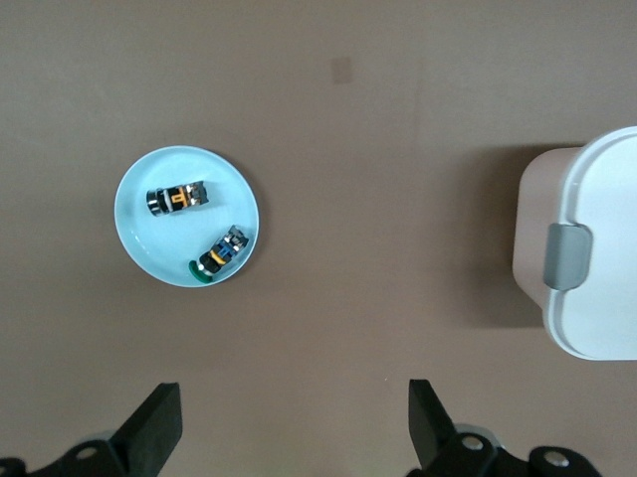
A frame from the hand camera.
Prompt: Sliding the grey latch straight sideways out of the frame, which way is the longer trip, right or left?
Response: left

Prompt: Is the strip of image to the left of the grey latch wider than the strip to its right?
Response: yes

